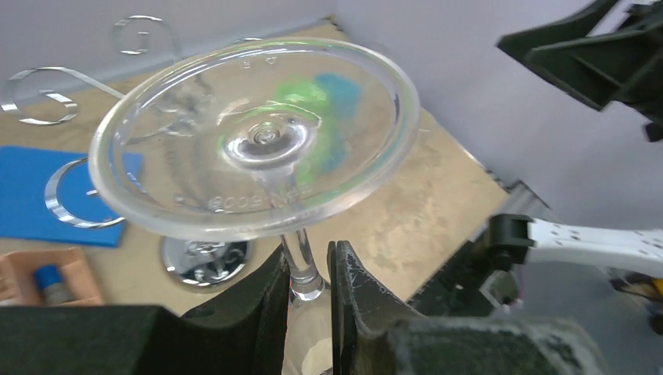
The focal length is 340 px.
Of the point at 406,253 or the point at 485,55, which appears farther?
the point at 485,55

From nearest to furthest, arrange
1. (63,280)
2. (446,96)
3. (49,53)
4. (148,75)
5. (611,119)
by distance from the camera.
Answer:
1. (63,280)
2. (49,53)
3. (611,119)
4. (148,75)
5. (446,96)

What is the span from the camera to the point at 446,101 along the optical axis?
903mm

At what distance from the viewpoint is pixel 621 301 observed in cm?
74.3

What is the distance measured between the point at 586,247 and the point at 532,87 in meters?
0.375

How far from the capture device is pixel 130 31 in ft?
2.166

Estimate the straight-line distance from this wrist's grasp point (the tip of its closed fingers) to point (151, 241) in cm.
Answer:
49.4

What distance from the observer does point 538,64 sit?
286mm

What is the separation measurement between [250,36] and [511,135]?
711 millimetres

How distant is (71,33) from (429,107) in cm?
82.3

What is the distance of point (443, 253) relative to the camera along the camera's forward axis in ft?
2.254

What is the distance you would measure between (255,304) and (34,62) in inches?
30.28

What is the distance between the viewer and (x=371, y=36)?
3.236 feet

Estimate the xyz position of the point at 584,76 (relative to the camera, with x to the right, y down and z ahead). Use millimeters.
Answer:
(213, -98, 285)

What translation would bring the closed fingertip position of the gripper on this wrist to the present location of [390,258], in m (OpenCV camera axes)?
(0.112, 0.106, 0.498)

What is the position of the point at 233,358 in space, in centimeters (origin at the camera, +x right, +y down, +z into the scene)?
(-1.9, 3.1, 6.1)

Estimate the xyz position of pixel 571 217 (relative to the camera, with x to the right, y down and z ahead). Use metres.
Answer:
(0.563, 0.064, 0.795)

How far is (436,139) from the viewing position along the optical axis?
85.8 cm

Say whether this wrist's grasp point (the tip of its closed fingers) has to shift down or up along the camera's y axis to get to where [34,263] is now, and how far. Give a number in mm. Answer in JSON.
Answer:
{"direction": "down", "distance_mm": 73}

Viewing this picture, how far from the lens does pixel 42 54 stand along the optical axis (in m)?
0.589

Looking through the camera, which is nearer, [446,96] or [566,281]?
[566,281]

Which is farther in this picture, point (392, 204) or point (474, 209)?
point (474, 209)

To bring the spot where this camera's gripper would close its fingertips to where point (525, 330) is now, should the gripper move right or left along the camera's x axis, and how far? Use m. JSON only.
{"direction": "right", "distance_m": 0.026}

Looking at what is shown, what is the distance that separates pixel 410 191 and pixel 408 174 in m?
0.044

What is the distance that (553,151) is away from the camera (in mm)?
758

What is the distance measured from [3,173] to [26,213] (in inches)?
3.47

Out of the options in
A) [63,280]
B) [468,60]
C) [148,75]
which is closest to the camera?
[63,280]
